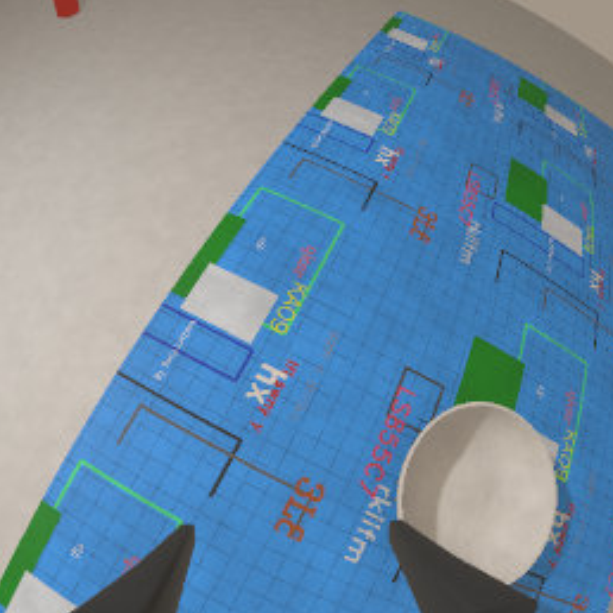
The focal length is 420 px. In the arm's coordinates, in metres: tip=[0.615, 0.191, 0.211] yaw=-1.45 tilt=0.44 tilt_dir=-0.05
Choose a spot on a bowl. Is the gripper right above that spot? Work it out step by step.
Bowl: at (481, 488)
Where the gripper would land: (266, 521)
Error right in the image: about 0.185 m
Error up in the image: about 0.016 m
Image right, in the arm's axes = (cos(yaw), sin(yaw)) = (cos(-1.45), sin(-1.45)) = (0.121, -0.993)
Image up, in the arm's axes = (-sin(yaw), cos(yaw)) = (0.993, 0.121)
Move = error right * image right + error up * image up = 0.185 * (0.121, -0.993) + 0.016 * (0.993, 0.121) = (0.038, -0.182) m
Target = tip + move = (0.615, 0.191) + (0.038, -0.182) = (0.653, 0.009) m
Distance to move = sqrt(0.038^2 + (-0.182)^2) = 0.186 m
Lined up (within 0.02 m)? 0.186 >= 0.02, so no
